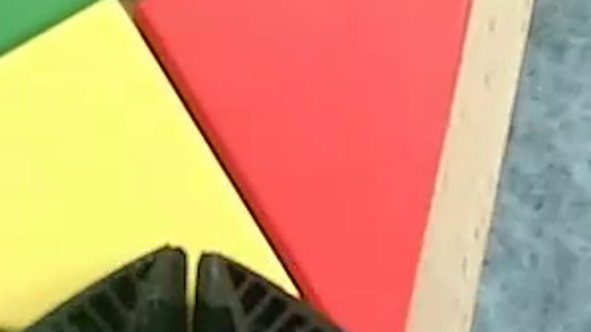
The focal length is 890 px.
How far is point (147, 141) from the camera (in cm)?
12.7
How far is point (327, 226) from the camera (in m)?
0.130
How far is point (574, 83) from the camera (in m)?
0.147
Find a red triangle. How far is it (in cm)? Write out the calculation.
Location: (309, 44)
Edges: (140, 19), (452, 81)
Span in pixels = sqrt((452 - 140)^2 + (81 - 19)^2) = 318 px
True span ≈ 4.8 cm
Distance from the camera = focal length * true span / span in pixels = 890 * 4.8 / 318 = 13.4 cm
